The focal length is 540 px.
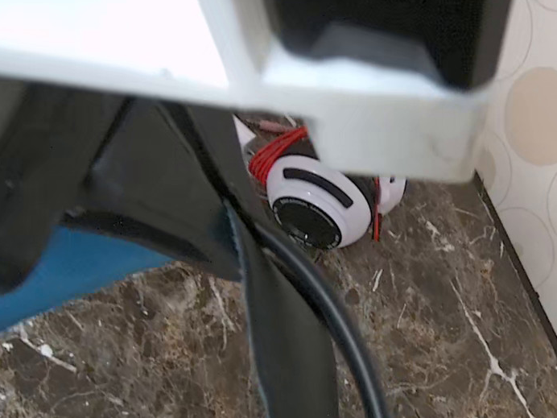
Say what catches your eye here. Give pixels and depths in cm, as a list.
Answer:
- white headphones (314, 198): 45.8 cm

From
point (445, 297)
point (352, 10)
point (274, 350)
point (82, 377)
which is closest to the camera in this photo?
point (352, 10)

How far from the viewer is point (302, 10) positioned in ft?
0.218

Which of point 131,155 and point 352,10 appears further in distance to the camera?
point 131,155

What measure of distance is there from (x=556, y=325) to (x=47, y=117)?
2.146 feet

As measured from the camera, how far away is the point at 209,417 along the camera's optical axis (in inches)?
17.32

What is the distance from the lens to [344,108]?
74 millimetres

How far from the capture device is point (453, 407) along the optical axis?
503 millimetres

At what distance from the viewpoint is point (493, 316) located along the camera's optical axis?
565 mm

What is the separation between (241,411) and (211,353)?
5.2cm

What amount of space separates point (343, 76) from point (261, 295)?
8.5 cm

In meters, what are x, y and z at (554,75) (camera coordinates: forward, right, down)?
(0.565, 0.306, -0.140)

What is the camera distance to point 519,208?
2.094 ft

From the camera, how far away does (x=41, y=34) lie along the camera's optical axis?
85 mm

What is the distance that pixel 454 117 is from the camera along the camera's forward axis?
0.069 meters

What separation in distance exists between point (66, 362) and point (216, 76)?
0.401m

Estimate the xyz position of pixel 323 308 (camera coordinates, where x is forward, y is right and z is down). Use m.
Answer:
(0.155, 0.014, 0.027)

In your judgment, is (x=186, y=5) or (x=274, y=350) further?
(x=274, y=350)
